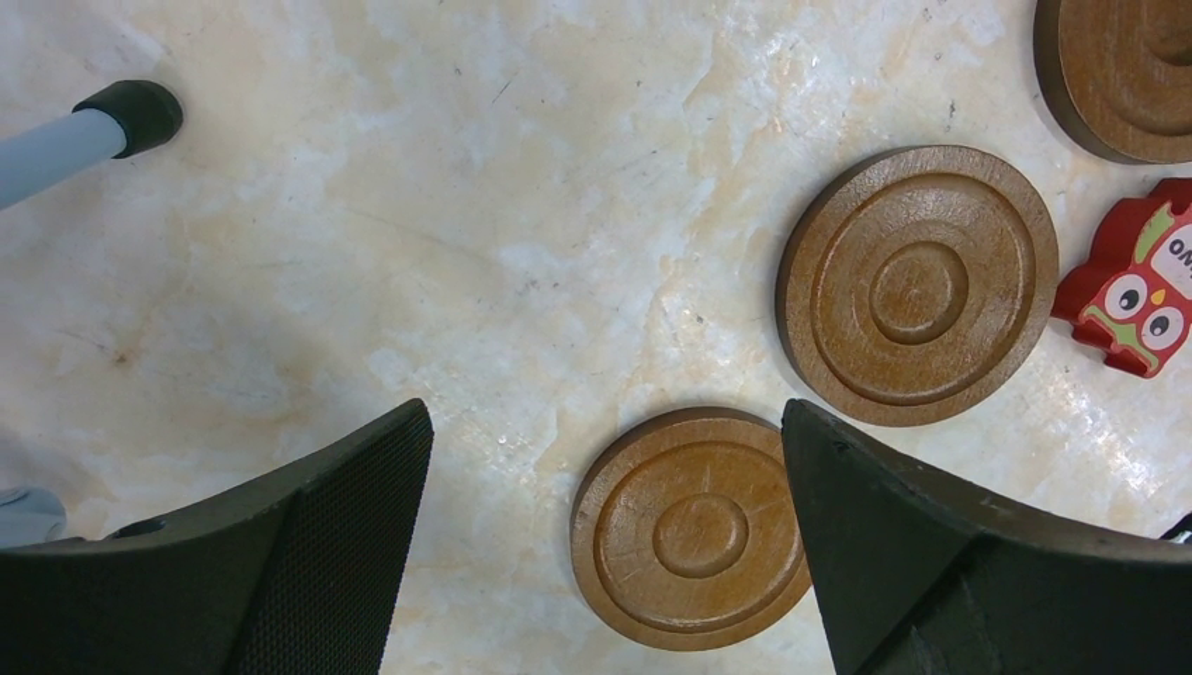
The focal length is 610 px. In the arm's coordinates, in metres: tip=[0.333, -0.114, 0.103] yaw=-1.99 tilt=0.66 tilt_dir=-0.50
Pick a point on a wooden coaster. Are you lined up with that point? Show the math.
Wooden coaster: pixel (921, 259)
Spot straight below the gripper: (591, 341)
Error right in the picture ≈ 0.127 m
Error up in the picture ≈ 0.031 m
Picture right, in the arm's axes = (cos(yaw), sin(yaw)) = (cos(-1.99), sin(-1.99)) = (-0.407, -0.913)
Picture up, in the arm's axes = (-sin(yaw), cos(yaw)) = (0.913, -0.407)
Move = error right * picture right + error up * picture up = 0.127 * (-0.407, -0.913) + 0.031 * (0.913, -0.407) = (-0.023, -0.129) m
New position = tip + move = (0.333, -0.114) + (-0.023, -0.129) = (0.310, -0.243) m
Distance to move = sqrt((-0.023)^2 + (-0.129)^2) = 0.131 m
Lined up (within 0.02 m)? 0.131 >= 0.02, so no
